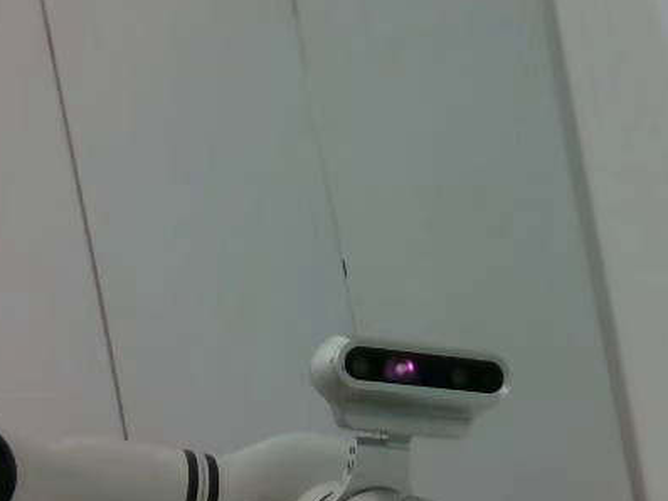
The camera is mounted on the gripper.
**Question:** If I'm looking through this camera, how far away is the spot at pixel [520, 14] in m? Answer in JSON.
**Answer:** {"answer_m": 1.50}

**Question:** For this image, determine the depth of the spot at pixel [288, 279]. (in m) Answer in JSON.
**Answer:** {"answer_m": 1.52}

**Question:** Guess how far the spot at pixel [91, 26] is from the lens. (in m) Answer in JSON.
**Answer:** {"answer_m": 1.58}

